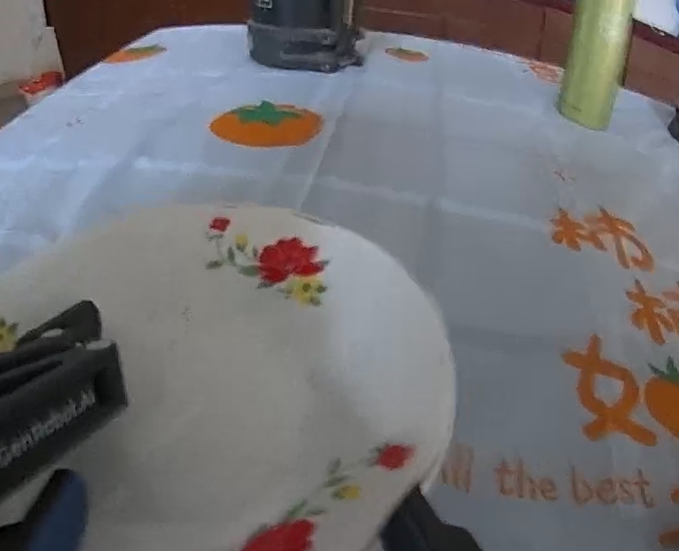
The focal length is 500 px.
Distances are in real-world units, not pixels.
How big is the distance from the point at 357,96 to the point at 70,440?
40.4cm

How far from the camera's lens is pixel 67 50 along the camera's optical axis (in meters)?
2.226

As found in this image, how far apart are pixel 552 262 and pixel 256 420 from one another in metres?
0.195

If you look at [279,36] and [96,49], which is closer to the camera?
[279,36]

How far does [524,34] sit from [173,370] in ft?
7.055

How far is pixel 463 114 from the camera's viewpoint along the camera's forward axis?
0.428m

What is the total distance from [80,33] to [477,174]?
2.581 meters

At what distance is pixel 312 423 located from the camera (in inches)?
6.24

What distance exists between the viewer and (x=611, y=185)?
1.174ft

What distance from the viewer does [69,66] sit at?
7.541 ft

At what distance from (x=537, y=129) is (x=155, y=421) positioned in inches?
16.05

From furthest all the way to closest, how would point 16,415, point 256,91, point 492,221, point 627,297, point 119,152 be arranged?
point 256,91 > point 119,152 > point 492,221 > point 627,297 > point 16,415

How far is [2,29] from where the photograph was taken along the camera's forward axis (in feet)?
8.301

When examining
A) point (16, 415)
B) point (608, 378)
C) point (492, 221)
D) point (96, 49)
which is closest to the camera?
point (16, 415)

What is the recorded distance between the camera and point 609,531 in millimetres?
153

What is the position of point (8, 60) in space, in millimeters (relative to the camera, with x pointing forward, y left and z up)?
(2692, 2146, 1610)

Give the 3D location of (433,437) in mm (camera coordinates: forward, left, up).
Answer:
(129, -26, -42)

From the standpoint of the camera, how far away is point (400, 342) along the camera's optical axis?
16.5 centimetres

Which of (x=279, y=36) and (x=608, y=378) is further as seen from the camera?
(x=279, y=36)

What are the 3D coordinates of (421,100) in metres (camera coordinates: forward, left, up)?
(0.445, -0.081, 0.163)

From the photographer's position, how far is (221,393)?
168 mm

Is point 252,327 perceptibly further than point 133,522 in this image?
Yes

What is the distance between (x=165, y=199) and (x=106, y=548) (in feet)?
0.737
